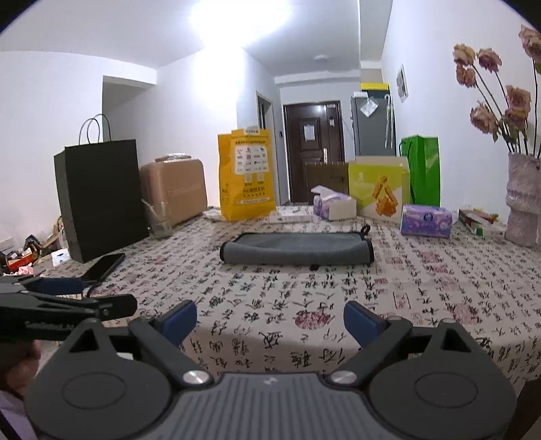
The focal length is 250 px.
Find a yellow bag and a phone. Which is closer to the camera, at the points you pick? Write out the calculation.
Yellow bag: pixel (247, 188), depth ≈ 81.5 cm
Phone: pixel (108, 263), depth ≈ 51.0 cm
Comparison: 51.0 < 81.5
Closer: phone
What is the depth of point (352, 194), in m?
0.805
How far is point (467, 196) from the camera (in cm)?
96.4
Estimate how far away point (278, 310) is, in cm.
32.7
